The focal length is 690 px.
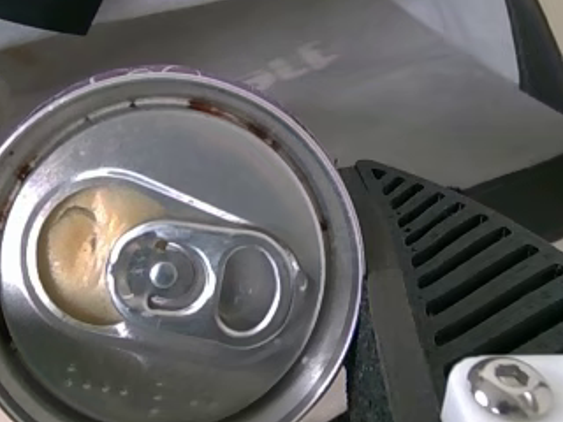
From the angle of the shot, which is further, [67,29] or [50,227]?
[67,29]

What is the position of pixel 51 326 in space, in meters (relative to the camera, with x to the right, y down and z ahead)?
(-0.031, 0.015, 0.092)

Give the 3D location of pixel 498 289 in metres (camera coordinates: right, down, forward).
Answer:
(0.026, 0.009, 0.087)

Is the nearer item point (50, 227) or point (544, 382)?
point (544, 382)

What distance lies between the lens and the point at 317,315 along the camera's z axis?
0.316ft

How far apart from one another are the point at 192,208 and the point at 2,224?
2.6cm

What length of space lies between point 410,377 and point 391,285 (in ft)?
0.052

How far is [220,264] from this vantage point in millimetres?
93

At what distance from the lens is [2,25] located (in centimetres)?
21.5

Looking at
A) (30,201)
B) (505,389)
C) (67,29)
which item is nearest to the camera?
(505,389)

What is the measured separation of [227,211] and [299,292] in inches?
0.57

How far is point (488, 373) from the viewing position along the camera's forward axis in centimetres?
7.0

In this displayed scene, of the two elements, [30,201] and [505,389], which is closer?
[505,389]

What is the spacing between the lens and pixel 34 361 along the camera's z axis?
9.3 centimetres

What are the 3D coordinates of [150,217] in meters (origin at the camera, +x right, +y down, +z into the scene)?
(-0.018, 0.001, 0.093)

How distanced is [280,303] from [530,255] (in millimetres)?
33

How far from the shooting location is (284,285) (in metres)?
0.095

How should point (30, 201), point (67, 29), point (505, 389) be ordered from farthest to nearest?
point (67, 29), point (30, 201), point (505, 389)

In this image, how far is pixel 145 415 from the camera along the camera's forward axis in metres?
0.095

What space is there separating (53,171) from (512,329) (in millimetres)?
61

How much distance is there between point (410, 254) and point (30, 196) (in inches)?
2.05

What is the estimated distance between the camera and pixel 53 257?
9.2 centimetres

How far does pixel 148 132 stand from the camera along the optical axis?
0.306ft
